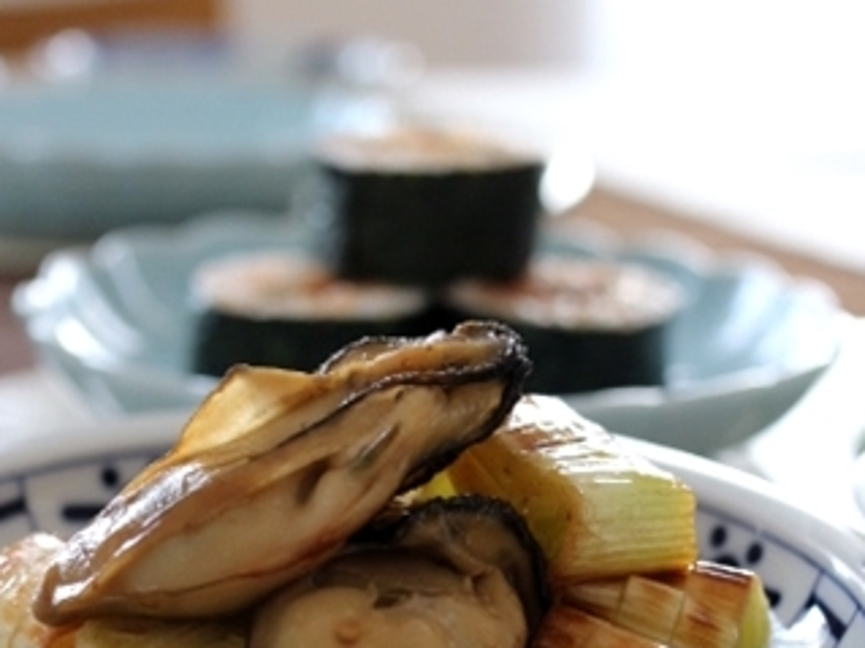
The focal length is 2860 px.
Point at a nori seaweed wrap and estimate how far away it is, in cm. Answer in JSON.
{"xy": [578, 321], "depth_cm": 65.1}
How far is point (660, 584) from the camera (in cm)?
42.1
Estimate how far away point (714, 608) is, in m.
0.42
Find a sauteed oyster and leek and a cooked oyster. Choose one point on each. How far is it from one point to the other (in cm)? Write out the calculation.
Sauteed oyster and leek: at (378, 616), depth ~ 37.8 cm
Cooked oyster: at (283, 475), depth ~ 38.4 cm
Difference across the image ~ 2.3 cm
Depth difference = 38.4 - 37.8 = 0.6 cm
Distance = sqrt(difference across the image**2 + depth difference**2) = sqrt(2.3**2 + 0.6**2) = 2.4 cm
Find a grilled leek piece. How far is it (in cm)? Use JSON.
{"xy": [584, 494], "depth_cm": 41.8}
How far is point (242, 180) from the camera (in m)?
0.84
